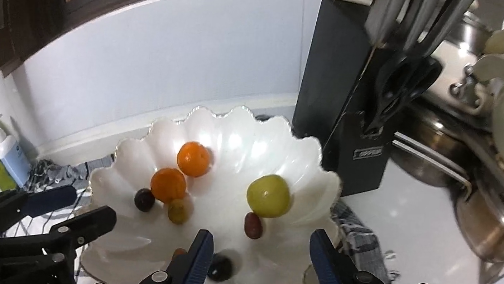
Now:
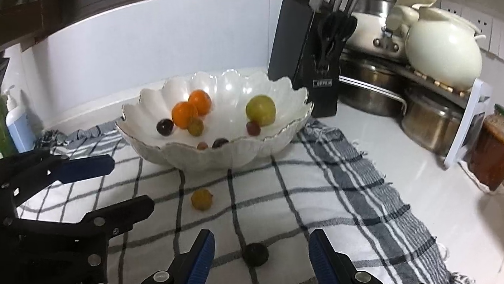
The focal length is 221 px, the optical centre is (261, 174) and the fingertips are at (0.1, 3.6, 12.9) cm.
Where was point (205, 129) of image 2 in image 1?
[192, 211]
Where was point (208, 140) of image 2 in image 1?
[192, 233]
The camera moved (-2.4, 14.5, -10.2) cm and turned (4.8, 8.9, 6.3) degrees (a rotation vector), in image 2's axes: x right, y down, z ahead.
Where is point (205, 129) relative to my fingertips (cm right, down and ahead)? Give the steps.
In image 1: (192, 211)
Lens distortion: small
Corrected for the turn = (192, 211) rotated by (-4.8, -8.9, -6.3) degrees = (156, 243)
Disparity in y = 243 − 129 = 114 px
Pixels from centre = 243 − 174 = 69 px
Depth = (focal length × move down − pixels from centre × move ahead) ÷ disparity = (221 × 14.5 − 69 × (-10.2)) ÷ 114 = (3204.5 − (-703.8)) ÷ 114 = 3908.3 ÷ 114 = 34.3 cm
Right of the camera ≈ -9.0 cm
Down from the camera ≈ -7.1 cm
Offset = (right, down, depth) − fingertips = (-9.0, -7.1, 34.3) − (0.1, 3.6, 12.9) = (-9.1, -10.7, 21.4) cm
Would the fingertips close on that exact spot? no
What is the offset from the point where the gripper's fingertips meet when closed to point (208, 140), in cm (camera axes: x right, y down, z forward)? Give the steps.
In image 1: (192, 233)
Lens distortion: small
Corrected for the turn = (192, 233) rotated by (-4.8, -8.9, -6.3) degrees = (158, 268)
Disparity in y = 268 − 140 = 128 px
Pixels from centre = 268 − 174 = 94 px
Depth = (focal length × move down − pixels from centre × move ahead) ÷ disparity = (221 × 14.5 − 94 × (-10.2)) ÷ 128 = (3204.5 − (-958.8)) ÷ 128 = 4163.3 ÷ 128 = 32.5 cm
Right of the camera ≈ -8.1 cm
Down from the camera ≈ -5.2 cm
Offset = (right, down, depth) − fingertips = (-8.1, -5.2, 32.5) − (0.1, 3.6, 12.9) = (-8.2, -8.8, 19.6) cm
Would the fingertips close on that exact spot? no
